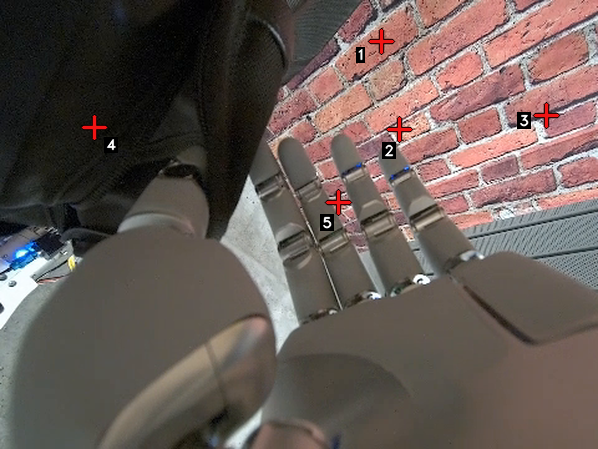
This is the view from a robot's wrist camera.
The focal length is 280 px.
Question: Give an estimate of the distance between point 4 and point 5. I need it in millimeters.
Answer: 923 mm

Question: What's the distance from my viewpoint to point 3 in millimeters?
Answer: 541 mm

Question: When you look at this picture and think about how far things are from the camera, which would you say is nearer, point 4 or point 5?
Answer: Point 4

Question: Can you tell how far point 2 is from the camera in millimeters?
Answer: 706 mm

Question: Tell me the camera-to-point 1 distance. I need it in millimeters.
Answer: 578 mm

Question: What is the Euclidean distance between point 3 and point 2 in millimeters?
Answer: 310 mm

